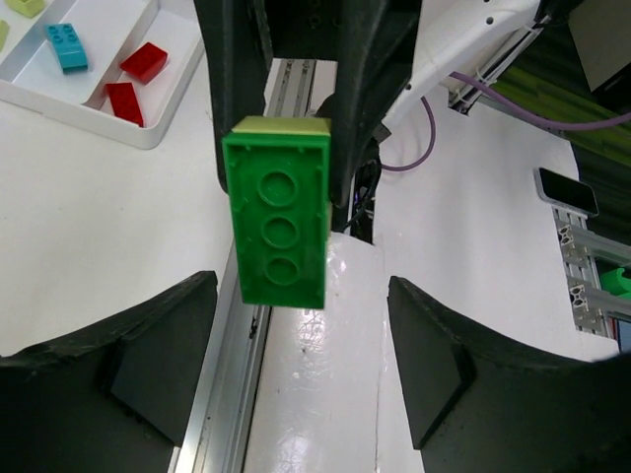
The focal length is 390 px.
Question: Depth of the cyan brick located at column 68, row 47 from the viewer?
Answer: About 48.1 centimeters from the camera.

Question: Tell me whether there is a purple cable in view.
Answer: Yes, there is.

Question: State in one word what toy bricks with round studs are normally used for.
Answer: Building

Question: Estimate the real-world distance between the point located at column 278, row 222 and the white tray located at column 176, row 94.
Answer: About 47.6 centimeters apart.

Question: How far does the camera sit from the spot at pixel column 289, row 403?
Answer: I'd estimate 42.7 centimeters.

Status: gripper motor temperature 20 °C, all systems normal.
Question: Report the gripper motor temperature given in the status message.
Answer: The gripper motor temperature is 20 °C.

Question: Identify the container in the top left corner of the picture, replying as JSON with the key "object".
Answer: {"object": "white tray"}

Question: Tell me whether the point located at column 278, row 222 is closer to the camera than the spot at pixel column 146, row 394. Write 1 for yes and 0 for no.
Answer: 0

